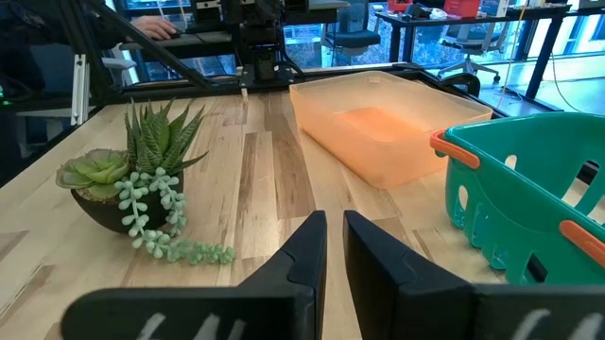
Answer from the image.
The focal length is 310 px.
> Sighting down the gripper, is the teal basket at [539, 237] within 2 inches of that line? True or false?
False
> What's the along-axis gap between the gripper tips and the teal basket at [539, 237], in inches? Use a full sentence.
The forward offset of the teal basket at [539, 237] from the gripper's fingertips along the approach axis is 2.6 inches.
